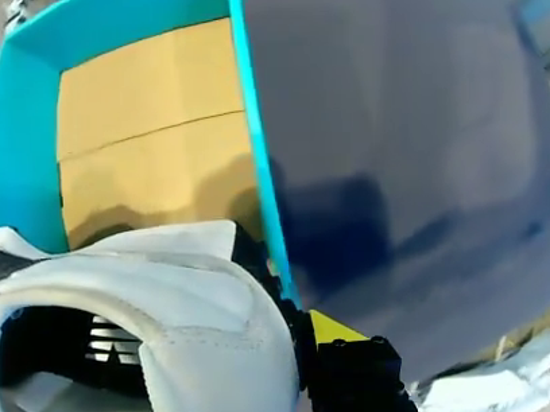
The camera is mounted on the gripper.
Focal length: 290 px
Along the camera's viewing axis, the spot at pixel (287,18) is 33.4cm out.
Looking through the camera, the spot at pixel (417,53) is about 34.2cm away.
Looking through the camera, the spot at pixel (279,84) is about 33.6cm away.
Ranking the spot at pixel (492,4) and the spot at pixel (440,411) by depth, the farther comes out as the spot at pixel (440,411).
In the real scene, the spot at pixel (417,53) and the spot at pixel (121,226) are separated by 47.9cm, point to point.
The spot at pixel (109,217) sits 32.6cm from the camera.
